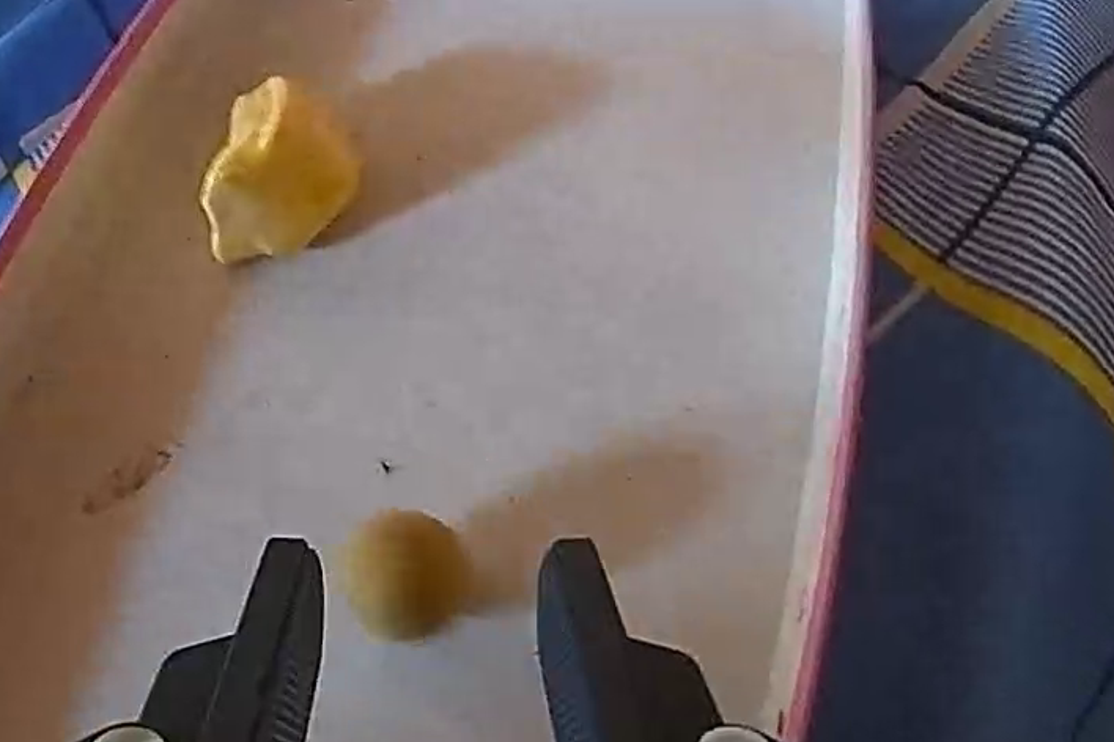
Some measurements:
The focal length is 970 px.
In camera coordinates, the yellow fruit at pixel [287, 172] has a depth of 21 centimeters.
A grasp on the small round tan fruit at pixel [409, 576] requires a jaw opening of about 2 centimeters.
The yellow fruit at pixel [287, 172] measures 4 centimeters across.
